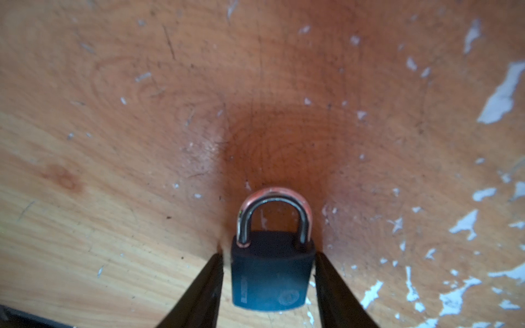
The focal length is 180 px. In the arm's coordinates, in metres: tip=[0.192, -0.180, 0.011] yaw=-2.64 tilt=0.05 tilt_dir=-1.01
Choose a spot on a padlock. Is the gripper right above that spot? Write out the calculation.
Padlock: at (272, 256)
Where the gripper would land: (265, 264)
Gap right in the image ≈ 0.003 m
Gap up in the image ≈ 0.016 m
Image right, in the arm's axes = (cos(yaw), sin(yaw)) = (cos(-2.64), sin(-2.64)) = (-0.877, -0.481)
Image up, in the arm's axes = (-sin(yaw), cos(yaw)) = (0.481, -0.877)
Move = gap right × image right + gap up × image up = 0.003 × (-0.877, -0.481) + 0.016 × (0.481, -0.877) = (0.005, -0.015) m
Goal = tip + move = (0.192, -0.180) + (0.005, -0.015) = (0.197, -0.195) m
Length of the move = √(0.005² + (-0.015)²) = 0.016 m
Lined up (within 0.02 m)? 0.016 < 0.02, so yes
